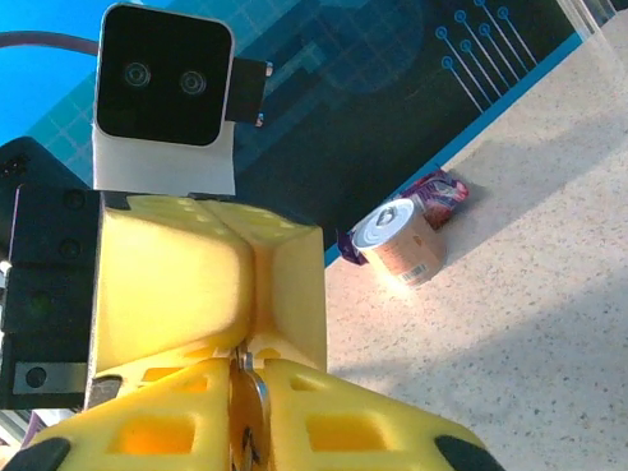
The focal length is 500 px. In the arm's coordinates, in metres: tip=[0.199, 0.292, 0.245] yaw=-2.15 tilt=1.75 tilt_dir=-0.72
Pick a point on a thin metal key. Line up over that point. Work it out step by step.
Thin metal key: pixel (248, 414)
Where the gripper would land: (249, 384)
Gap right in the picture ≈ 0.002 m
Gap up in the picture ≈ -0.014 m
Picture right, in the arm's axes = (cos(yaw), sin(yaw)) = (cos(-2.15), sin(-2.15)) = (-0.547, -0.837)
Picture up, in the arm's axes = (-sin(yaw), cos(yaw)) = (0.837, -0.547)
Move = gap right * picture right + gap up * picture up = 0.002 * (-0.547, -0.837) + (-0.014) * (0.837, -0.547) = (-0.013, 0.006) m
Target = tip + move = (0.199, 0.292) + (-0.013, 0.006) = (0.186, 0.298) m
Length of the move = sqrt((-0.013)^2 + 0.006^2) = 0.014 m
Already lined up (within 0.02 m)? 0.014 < 0.02, so yes
